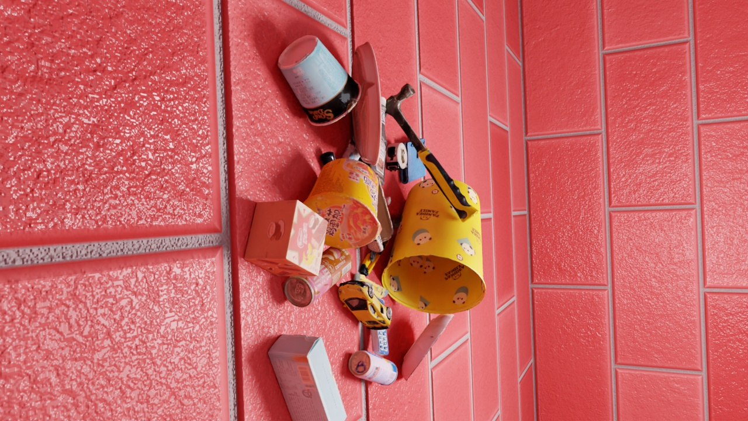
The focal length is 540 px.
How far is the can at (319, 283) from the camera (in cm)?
92.3
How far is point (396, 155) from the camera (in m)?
1.258
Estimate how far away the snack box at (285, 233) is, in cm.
82.4
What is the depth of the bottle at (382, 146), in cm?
115.7
